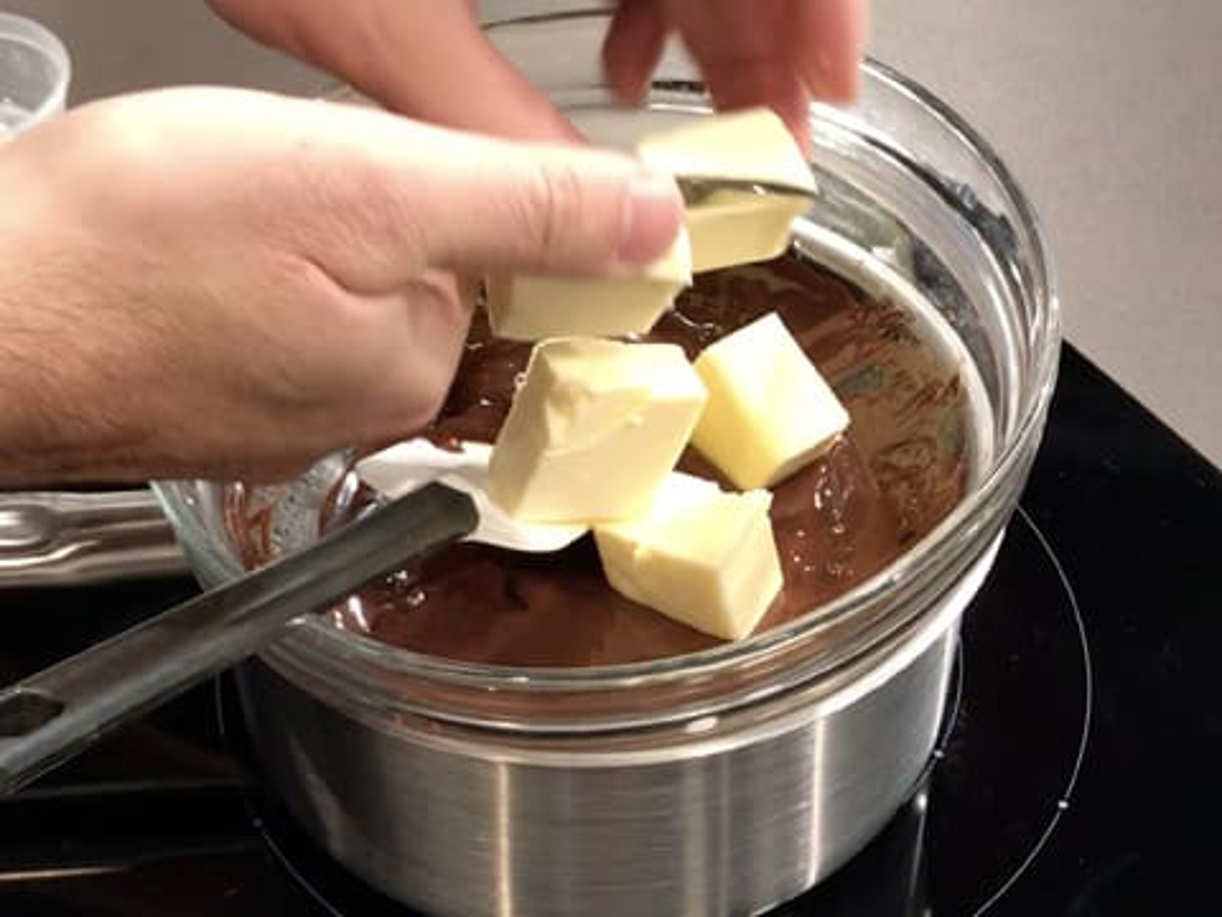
The physical width of the butter cube near x=594, y=429 comes out to 4 centimetres.
Edge to edge, the clear glass rim near x=787, y=632 spans 18 centimetres.
The camera sees the butter cube near x=594, y=429 at a depth of 60 centimetres.
The range from the camera to the clear glass rim near x=787, y=632 is 56 centimetres.
